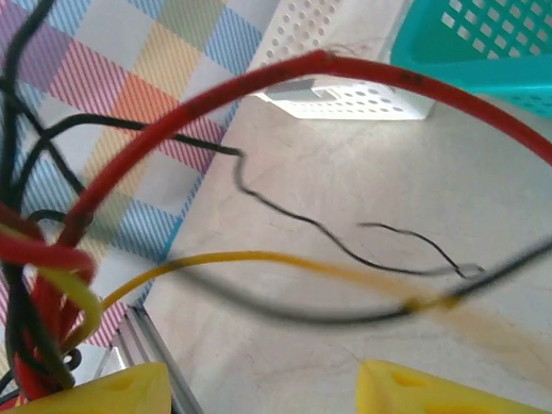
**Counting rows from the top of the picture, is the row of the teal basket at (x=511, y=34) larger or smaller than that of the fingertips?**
smaller

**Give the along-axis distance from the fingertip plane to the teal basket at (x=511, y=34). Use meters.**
0.222m

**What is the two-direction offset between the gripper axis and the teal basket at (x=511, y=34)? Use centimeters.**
16.0cm right, then 6.5cm up

